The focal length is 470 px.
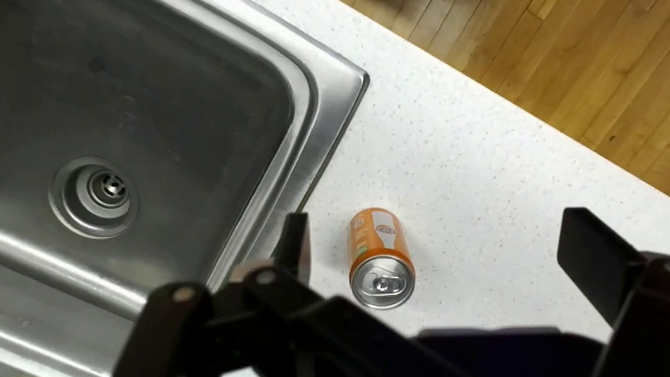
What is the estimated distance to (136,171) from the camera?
1.965 ft

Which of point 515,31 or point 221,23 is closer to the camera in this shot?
point 221,23

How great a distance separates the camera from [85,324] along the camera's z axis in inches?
22.94

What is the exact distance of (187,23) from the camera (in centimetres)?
52.6

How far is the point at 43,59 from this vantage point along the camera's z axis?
21.60 inches

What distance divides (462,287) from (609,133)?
3.546 ft

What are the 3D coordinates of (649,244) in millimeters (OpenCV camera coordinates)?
(342, 61, 503)

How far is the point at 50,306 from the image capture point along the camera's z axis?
1.926ft

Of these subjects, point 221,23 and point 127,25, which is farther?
point 127,25

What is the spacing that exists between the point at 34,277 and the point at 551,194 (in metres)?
0.627

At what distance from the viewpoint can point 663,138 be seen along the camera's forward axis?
1.342 meters

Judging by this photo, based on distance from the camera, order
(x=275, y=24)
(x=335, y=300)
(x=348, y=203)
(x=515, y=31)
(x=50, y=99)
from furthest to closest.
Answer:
(x=515, y=31) > (x=50, y=99) > (x=348, y=203) > (x=275, y=24) > (x=335, y=300)

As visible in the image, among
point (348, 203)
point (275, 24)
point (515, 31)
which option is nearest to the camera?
point (275, 24)

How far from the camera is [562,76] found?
4.233ft

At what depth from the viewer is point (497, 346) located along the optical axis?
9.4 cm

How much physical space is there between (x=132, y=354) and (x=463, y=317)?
0.502 metres

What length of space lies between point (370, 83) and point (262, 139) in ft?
0.546

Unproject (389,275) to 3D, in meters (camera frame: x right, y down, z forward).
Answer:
(0.048, 0.076, 0.409)

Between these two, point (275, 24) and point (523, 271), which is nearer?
point (275, 24)

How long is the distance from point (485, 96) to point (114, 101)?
0.427m

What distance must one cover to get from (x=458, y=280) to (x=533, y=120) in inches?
7.59

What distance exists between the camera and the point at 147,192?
60.8cm

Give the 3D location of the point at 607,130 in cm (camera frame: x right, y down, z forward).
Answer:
(79.1, -16.9, 134.1)
